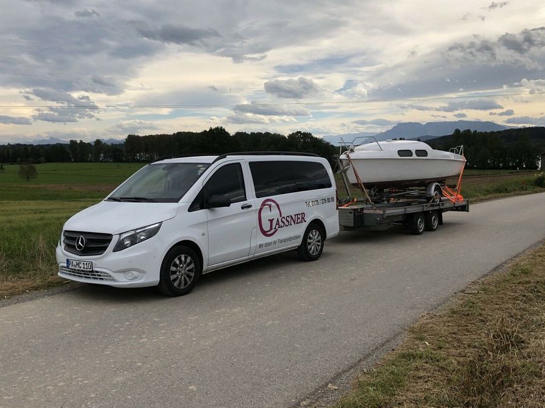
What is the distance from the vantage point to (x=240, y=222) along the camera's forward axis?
24.2ft

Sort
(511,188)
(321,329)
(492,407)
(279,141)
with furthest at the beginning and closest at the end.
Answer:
(279,141) > (511,188) > (321,329) > (492,407)

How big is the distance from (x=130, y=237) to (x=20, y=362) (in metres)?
2.07

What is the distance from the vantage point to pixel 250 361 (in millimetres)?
4347

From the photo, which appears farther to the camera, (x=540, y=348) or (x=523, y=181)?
(x=523, y=181)

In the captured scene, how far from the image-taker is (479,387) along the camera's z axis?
138 inches

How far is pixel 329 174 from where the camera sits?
965cm

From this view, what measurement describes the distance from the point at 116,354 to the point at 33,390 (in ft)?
2.76

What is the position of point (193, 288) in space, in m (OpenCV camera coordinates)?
(-1.10, 1.17, 6.78)

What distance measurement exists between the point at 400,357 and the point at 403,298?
2.15m

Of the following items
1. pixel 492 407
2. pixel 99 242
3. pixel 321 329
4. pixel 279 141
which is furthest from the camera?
pixel 279 141

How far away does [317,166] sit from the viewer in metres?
9.45

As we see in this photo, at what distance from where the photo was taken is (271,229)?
7976mm

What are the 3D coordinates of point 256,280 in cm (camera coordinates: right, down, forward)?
(-25, 117, 743)

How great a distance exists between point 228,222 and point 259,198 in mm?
834

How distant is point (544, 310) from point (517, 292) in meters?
0.84

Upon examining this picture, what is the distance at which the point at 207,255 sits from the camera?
269 inches

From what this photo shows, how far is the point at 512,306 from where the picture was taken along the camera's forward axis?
5564mm

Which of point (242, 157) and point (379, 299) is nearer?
point (379, 299)

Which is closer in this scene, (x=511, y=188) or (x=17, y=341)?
(x=17, y=341)

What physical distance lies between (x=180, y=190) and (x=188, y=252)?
3.05 feet

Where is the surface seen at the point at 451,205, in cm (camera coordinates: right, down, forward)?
(490, 4, 1341)

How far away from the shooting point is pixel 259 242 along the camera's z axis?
773 cm
